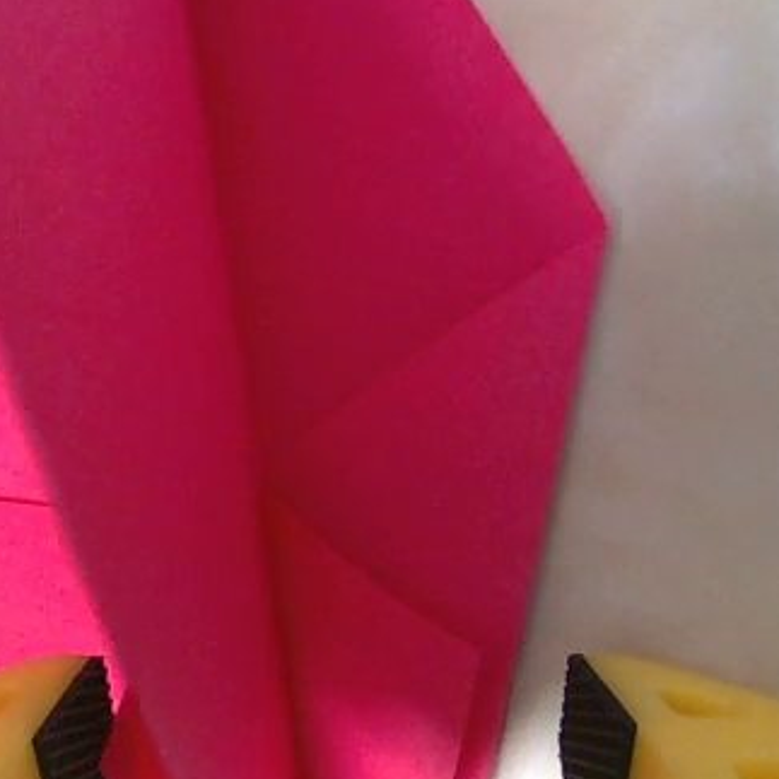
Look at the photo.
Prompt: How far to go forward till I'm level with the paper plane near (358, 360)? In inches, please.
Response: Still 1.1 inches.

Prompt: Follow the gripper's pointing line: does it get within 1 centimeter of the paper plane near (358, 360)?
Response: No.

